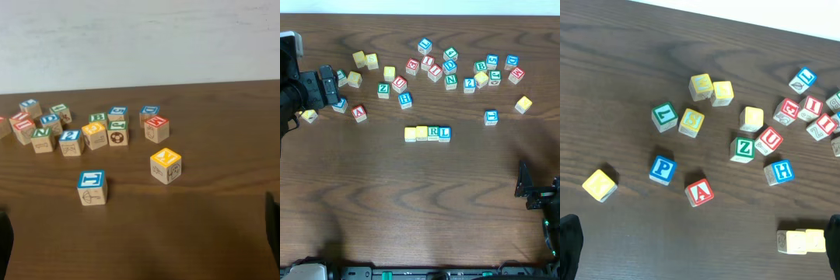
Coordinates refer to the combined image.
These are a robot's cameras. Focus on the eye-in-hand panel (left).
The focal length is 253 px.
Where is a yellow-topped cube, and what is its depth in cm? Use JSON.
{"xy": [165, 165], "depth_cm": 31.7}
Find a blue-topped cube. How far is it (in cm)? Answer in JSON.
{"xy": [91, 186], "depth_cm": 29.7}
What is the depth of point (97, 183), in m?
0.300
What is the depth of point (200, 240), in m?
0.260
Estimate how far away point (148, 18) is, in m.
0.529
